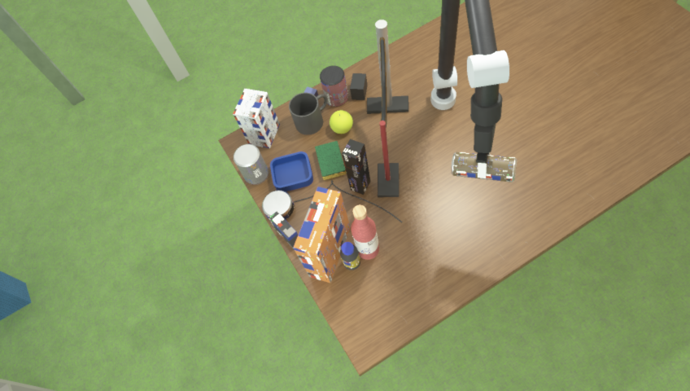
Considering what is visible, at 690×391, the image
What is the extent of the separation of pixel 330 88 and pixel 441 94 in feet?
1.059

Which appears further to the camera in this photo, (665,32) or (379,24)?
(665,32)

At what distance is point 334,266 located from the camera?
1.336 metres

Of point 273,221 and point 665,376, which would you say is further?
point 665,376

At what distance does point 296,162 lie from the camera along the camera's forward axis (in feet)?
4.999

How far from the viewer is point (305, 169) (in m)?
1.509

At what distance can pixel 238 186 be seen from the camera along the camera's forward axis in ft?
7.800

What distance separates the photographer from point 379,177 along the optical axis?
4.762 ft

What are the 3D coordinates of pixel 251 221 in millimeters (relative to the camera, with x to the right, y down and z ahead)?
(-410, 116, 2285)

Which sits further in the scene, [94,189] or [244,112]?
[94,189]

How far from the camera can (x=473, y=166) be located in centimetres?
111.4

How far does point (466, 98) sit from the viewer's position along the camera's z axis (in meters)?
1.559

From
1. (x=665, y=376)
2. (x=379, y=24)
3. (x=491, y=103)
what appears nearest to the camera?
(x=491, y=103)

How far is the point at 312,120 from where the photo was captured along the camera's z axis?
151.0 cm

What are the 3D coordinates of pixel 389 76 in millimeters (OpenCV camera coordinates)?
(123, -332, 1445)

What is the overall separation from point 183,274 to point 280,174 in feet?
3.100

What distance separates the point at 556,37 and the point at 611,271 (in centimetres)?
94.2

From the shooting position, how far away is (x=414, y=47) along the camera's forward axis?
65.96 inches

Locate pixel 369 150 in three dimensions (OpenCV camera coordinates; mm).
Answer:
(72, -132, 1516)

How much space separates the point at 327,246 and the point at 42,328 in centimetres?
160.6

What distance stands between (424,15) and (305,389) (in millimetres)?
1929

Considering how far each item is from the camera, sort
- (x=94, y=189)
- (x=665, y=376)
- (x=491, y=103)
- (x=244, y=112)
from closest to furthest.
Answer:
(x=491, y=103) < (x=244, y=112) < (x=665, y=376) < (x=94, y=189)

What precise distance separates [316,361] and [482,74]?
141.4 cm
